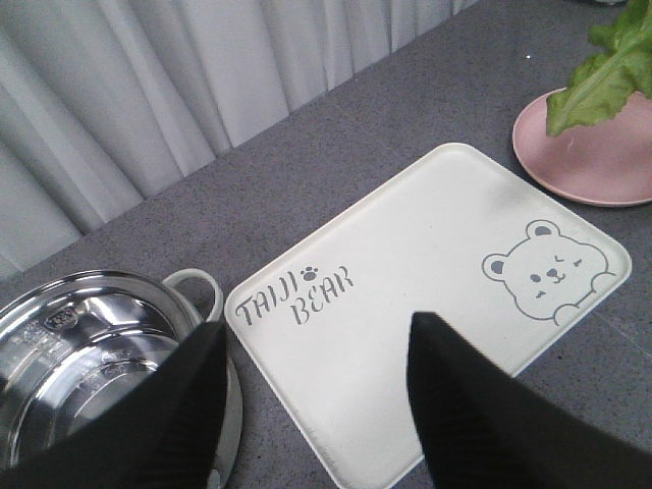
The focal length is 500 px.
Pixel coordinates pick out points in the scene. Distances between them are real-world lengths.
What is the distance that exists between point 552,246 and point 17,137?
2.048 ft

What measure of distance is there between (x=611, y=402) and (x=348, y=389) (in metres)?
0.24

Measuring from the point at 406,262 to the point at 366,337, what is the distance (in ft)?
0.34

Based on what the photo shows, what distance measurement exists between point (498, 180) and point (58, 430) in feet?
1.83

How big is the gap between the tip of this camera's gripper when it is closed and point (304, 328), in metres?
0.44

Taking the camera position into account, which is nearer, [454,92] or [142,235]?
[142,235]

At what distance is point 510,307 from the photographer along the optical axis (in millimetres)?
528

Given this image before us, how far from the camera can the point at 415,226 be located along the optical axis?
610mm

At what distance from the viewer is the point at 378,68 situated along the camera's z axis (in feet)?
2.69

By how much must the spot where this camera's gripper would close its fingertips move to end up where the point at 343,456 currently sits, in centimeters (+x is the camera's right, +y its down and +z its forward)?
(2.6, 18.4, 34.6)

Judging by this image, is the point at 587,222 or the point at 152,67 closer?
the point at 587,222

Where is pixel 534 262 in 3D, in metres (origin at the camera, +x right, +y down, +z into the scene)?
(0.239, 0.043, 0.554)

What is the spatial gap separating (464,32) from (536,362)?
1.854 feet

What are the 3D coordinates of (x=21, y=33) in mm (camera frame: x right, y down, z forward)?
(-303, -197, 525)

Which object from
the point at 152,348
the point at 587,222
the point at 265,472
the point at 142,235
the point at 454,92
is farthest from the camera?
the point at 454,92

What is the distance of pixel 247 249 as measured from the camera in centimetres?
64.3

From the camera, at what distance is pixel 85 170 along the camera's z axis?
0.64m

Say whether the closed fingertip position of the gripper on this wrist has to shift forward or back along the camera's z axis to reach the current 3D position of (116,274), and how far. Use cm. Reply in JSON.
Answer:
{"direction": "forward", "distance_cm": 35.9}

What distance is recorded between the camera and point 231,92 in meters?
0.70

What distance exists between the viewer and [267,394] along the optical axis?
521 mm

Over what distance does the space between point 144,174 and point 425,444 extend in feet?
2.24

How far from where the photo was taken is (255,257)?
24.89 inches

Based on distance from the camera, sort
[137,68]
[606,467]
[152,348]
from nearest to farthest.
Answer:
[606,467]
[152,348]
[137,68]

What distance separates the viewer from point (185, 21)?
61.4 centimetres

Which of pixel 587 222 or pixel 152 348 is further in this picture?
pixel 587 222

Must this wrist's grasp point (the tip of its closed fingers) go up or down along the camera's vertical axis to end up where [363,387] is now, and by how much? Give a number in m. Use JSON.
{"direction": "down", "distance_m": 0.134}

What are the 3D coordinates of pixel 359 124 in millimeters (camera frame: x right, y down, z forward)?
(66, -146, 747)
